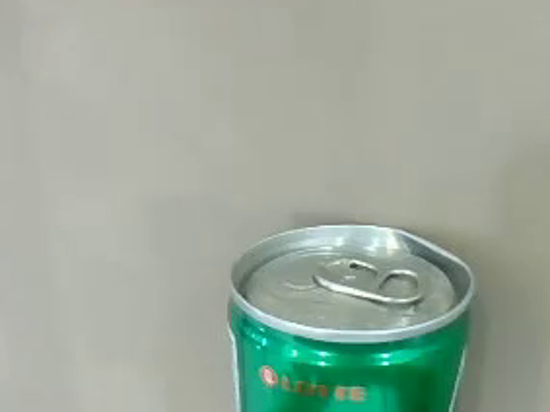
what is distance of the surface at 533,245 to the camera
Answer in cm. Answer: 15.8
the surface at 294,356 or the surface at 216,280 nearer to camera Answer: surface at 294,356
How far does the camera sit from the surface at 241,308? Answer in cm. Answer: 14.5
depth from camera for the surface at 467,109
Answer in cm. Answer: 15.4
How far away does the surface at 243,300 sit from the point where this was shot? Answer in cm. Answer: 14.5
